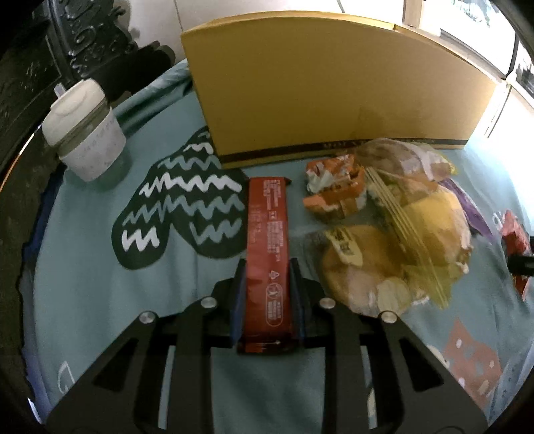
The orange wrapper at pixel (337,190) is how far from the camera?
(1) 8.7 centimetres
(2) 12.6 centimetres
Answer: (2) 12.6 centimetres
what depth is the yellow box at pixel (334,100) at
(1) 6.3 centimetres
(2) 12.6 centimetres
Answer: (2) 12.6 centimetres
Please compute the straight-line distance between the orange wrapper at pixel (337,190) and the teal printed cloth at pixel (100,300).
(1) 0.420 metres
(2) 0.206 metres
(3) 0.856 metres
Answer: (2) 0.206 metres
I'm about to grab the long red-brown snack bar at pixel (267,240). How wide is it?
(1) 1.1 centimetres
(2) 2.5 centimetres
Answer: (2) 2.5 centimetres
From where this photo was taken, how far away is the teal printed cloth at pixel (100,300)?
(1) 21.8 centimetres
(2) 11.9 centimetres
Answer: (2) 11.9 centimetres
